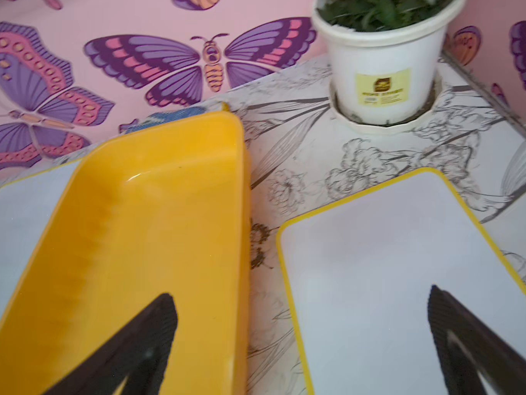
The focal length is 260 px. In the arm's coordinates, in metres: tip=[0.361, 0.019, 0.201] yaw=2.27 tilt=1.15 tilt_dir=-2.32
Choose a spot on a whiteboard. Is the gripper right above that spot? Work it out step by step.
Whiteboard: at (366, 254)
Where the gripper would land: (355, 352)
Offset right in the picture ≈ 0.021 m
Offset up in the picture ≈ 0.082 m
Picture right, in the arm's axes = (cos(yaw), sin(yaw)) = (cos(2.27), sin(2.27)) = (-0.644, 0.765)
Picture up, in the arm's axes = (-sin(yaw), cos(yaw)) = (-0.765, -0.644)
Move = offset right × picture right + offset up × picture up = 0.021 × (-0.644, 0.765) + 0.082 × (-0.765, -0.644) = (-0.076, -0.037) m
Goal = tip + move = (0.361, 0.019) + (-0.076, -0.037) = (0.285, -0.018) m
Distance to move = √((-0.076)² + (-0.037)²) = 0.085 m
Lined up (within 0.02 m)? 0.085 ≥ 0.02, so no
